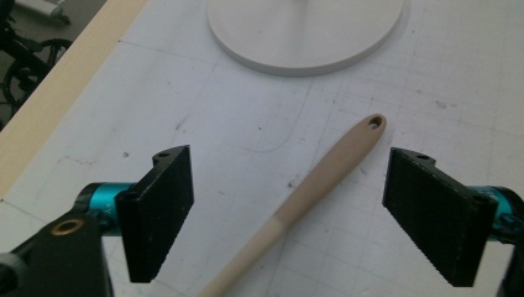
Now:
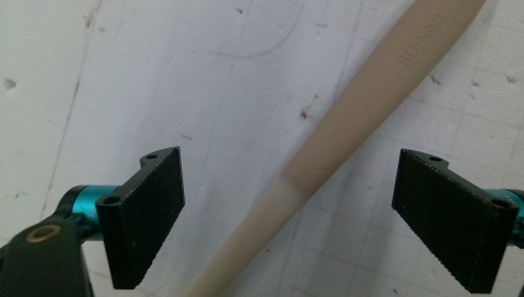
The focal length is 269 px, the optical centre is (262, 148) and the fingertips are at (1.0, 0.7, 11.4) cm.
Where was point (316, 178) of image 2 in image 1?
[292, 217]
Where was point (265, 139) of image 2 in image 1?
[266, 197]
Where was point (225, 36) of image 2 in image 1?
[250, 140]
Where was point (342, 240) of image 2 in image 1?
[309, 263]
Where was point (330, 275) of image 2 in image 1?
[300, 287]
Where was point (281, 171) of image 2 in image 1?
[273, 214]
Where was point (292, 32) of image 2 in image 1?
[286, 141]
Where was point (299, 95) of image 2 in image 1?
[288, 174]
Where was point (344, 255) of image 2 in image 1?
[309, 274]
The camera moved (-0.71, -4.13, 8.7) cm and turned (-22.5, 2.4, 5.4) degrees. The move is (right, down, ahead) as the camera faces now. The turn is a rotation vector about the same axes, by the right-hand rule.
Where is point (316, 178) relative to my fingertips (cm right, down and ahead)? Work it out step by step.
In image 1: (292, 217)
Lens distortion: small
Corrected for the turn = (292, 217) rotated by (22.5, -2.4, -5.4) degrees = (281, 107)
Disparity in y = 107 - 178 = -71 px
Pixels from centre = 107 - 148 = -41 px
Depth = (focal length * move down - pixels from centre * move ahead) / disparity = (269 * (-4.13) - (-41) * 8.7) / (-71) = (-1110.97 - (-356.7)) / (-71) = -754.27 / (-71) = 10.6 cm
Right of the camera = (x - centre x) * depth / focal length = (316 - 262) * 10.6 / 269 = 2.1 cm
Down from the camera = (y - centre y) * depth / focal length = (178 - 148) * 10.6 / 269 = 1.2 cm
Offset = (right, down, depth) - fingertips = (2.1, 1.2, 10.6) - (1.0, 0.7, 11.4) = (1.1, 0.5, -0.8) cm
If I closed now, would that point be between the fingertips? yes
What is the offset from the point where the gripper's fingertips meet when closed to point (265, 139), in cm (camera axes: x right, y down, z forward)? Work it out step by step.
In image 1: (266, 197)
Lens distortion: small
Corrected for the turn = (266, 197) rotated by (22.5, -2.4, -5.4) degrees = (254, 90)
Disparity in y = 90 - 139 = -49 px
Pixels from centre = 90 - 148 = -58 px
Depth = (focal length * move down - pixels from centre * move ahead) / disparity = (269 * (-4.13) - (-58) * 8.7) / (-49) = (-1110.97 - (-504.6)) / (-49) = -606.37 / (-49) = 12.4 cm
Right of the camera = (x - centre x) * depth / focal length = (265 - 262) * 12.4 / 269 = 0.1 cm
Down from the camera = (y - centre y) * depth / focal length = (139 - 148) * 12.4 / 269 = -0.4 cm
Offset = (right, down, depth) - fingertips = (0.1, -0.4, 12.4) - (1.0, 0.7, 11.4) = (-0.9, -1.1, 1.0) cm
If I closed now, would that point be between the fingertips? maybe
